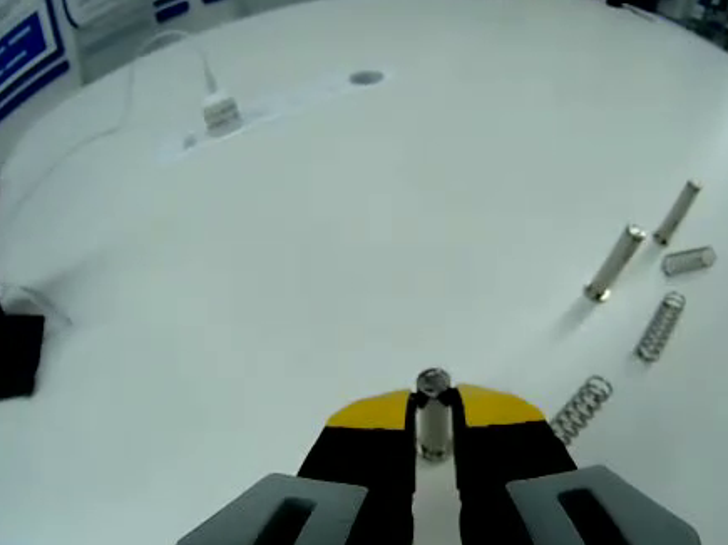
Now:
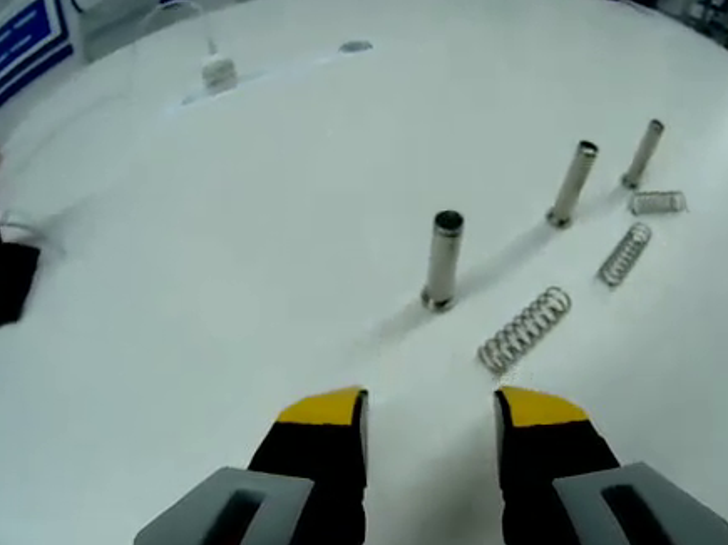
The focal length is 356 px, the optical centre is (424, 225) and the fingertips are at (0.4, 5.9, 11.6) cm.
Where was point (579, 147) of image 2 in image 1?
[626, 229]
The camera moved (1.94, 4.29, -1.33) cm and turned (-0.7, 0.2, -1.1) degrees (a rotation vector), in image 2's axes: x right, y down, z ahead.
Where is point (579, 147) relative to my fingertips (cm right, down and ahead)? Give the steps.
Match in image 1: (626, 229)
Lens distortion: too large to triangulate
Estimated depth ≈ 17.1 cm
Right of the camera ≈ 8.2 cm
Down from the camera ≈ -4.1 cm
Offset = (right, down, depth) − fingertips = (8.2, -4.1, 17.1) − (0.4, 5.9, 11.6) = (7.8, -10.0, 5.5) cm
Between the fingers? no
